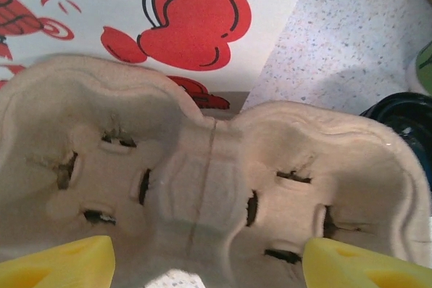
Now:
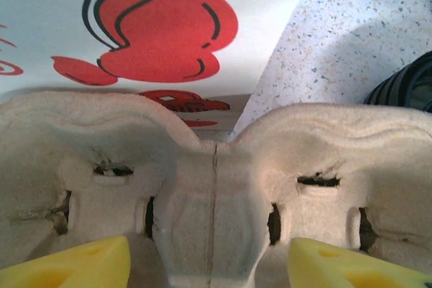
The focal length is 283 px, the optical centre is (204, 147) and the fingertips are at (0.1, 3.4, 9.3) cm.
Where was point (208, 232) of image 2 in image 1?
[199, 187]
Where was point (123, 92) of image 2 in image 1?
[148, 69]
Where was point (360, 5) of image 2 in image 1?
[347, 53]
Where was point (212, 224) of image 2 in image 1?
[204, 181]
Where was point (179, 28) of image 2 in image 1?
[208, 16]
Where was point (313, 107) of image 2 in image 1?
[296, 104]
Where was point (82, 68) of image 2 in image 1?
[123, 42]
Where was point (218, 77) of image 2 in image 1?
[226, 69]
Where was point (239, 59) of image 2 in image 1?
[246, 52]
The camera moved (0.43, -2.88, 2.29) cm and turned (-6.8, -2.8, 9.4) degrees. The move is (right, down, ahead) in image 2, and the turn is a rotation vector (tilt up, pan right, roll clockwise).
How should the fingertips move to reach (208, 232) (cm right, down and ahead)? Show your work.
Match in image 1: (199, 187)
Lens distortion: small
Corrected for the turn = (199, 187) rotated by (6.8, 2.8, -9.4) degrees = (217, 152)
Parallax in y = 152 - 232 = -80 px
Pixels from centre = 152 - 147 = 5 px
Depth = (focal length * move down - pixels from centre * move ahead) / parallax = (283 * (-2.88) - 5 * 2.29) / (-80) = (-815.04 - 11.45) / (-80) = -826.49 / (-80) = 10.3 cm
Right of the camera = (x - centre x) * depth / focal length = (208 - 204) * 10.3 / 283 = 0.1 cm
Down from the camera = (y - centre y) * depth / focal length = (232 - 147) * 10.3 / 283 = 3.1 cm
From the fingertips = (right, down, depth) - fingertips = (0.1, 3.1, 10.3) - (0.1, 3.4, 9.3) = (0.0, -0.3, 1.0) cm
Would closing now pinch that exact spot? maybe
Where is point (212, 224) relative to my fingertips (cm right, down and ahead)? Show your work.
Match in image 1: (204, 181)
Lens distortion: small
Corrected for the turn = (204, 181) rotated by (6.8, 2.8, -9.4) degrees = (221, 146)
Parallax in y = 146 - 224 = -78 px
Pixels from centre = 146 - 147 = -1 px
Depth = (focal length * move down - pixels from centre * move ahead) / parallax = (283 * (-2.88) - (-1) * 2.29) / (-78) = (-815.04 - (-2.29)) / (-78) = -812.75 / (-78) = 10.4 cm
Right of the camera = (x - centre x) * depth / focal length = (212 - 204) * 10.4 / 283 = 0.3 cm
Down from the camera = (y - centre y) * depth / focal length = (224 - 147) * 10.4 / 283 = 2.8 cm
From the fingertips = (right, down, depth) - fingertips = (0.3, 2.8, 10.4) - (0.1, 3.4, 9.3) = (0.2, -0.6, 1.1) cm
Would closing now pinch that exact spot? maybe
